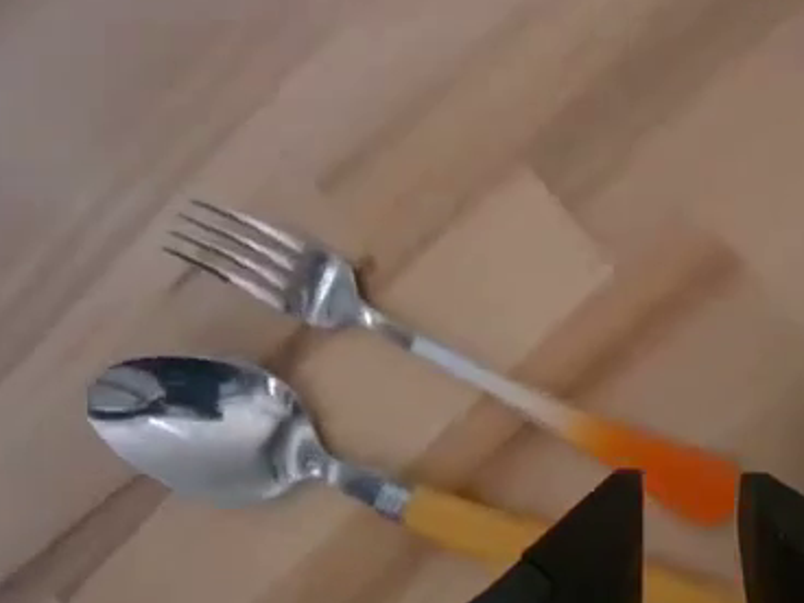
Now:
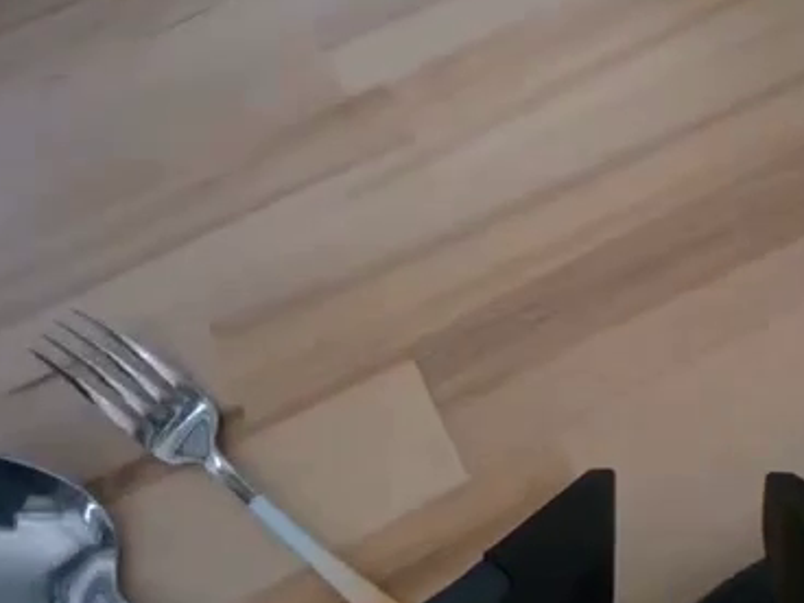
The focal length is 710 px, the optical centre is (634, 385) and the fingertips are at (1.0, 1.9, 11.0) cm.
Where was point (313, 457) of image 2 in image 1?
[456, 288]
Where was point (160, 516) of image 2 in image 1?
[336, 376]
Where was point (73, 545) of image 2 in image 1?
[271, 419]
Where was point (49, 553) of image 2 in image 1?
[255, 431]
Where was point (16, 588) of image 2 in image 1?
[241, 467]
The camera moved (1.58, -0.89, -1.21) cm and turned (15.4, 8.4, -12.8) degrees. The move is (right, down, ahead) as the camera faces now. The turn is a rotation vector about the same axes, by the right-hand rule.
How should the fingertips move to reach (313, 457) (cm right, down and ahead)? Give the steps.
In image 1: (456, 288)
Lens distortion: small, but the point shifts too little to triangulate reliably
Depth ≈ 20.2 cm
Right of the camera = (x - centre x) × depth / focal length = (313 - 634) × 20.2 / 710 = -9.1 cm
Down from the camera = (y - centre y) × depth / focal length = (457 - 385) × 20.2 / 710 = 2.0 cm
From the fingertips = (right, down, depth) - fingertips = (-9.1, 2.0, 20.2) - (1.0, 1.9, 11.0) = (-10.1, 0.1, 9.2) cm
Between the fingers? no
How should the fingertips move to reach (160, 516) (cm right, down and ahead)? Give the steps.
In image 1: (336, 376)
Lens distortion: small, but the point shifts too little to triangulate reliably
Depth ≈ 19.7 cm
Right of the camera ≈ -13.3 cm
Down from the camera ≈ 3.7 cm
From the fingertips = (right, down, depth) - fingertips = (-13.3, 3.7, 19.7) - (1.0, 1.9, 11.0) = (-14.3, 1.8, 8.7) cm
Between the fingers? no
